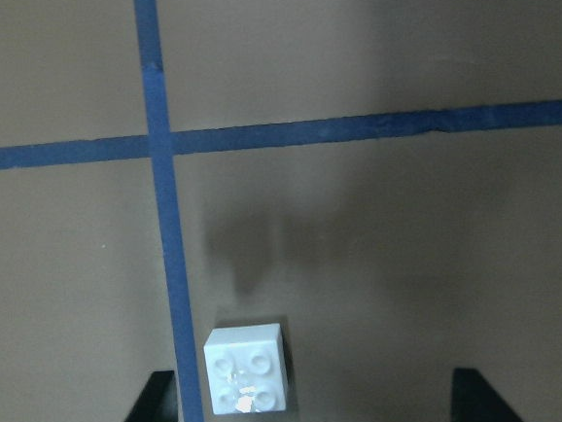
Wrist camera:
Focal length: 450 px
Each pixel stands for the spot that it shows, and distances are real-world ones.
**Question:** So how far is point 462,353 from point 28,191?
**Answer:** 8.3 in

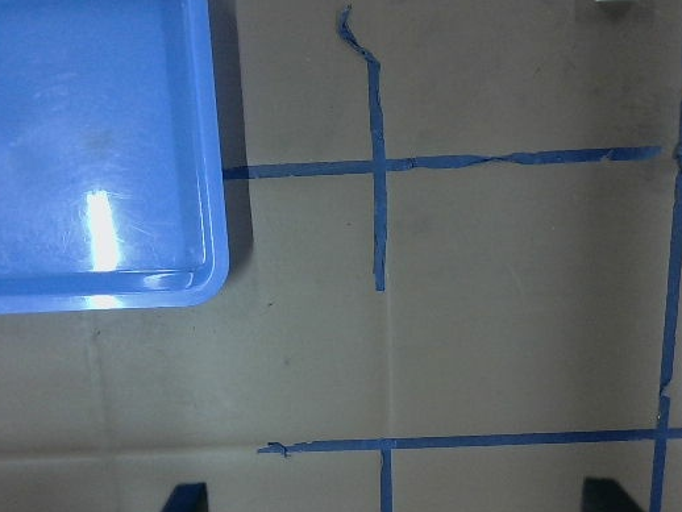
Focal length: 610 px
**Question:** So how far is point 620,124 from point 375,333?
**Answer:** 9.9 in

